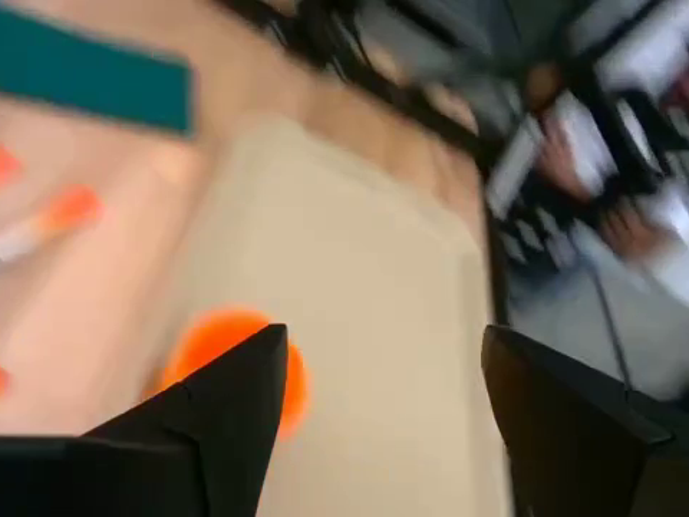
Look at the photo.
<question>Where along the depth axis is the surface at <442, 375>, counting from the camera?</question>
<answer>It's 511 mm away.</answer>
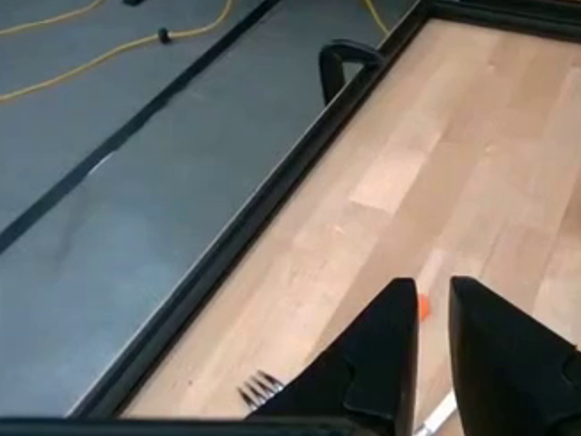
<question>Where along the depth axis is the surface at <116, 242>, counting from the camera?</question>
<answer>It's 1839 mm away.</answer>
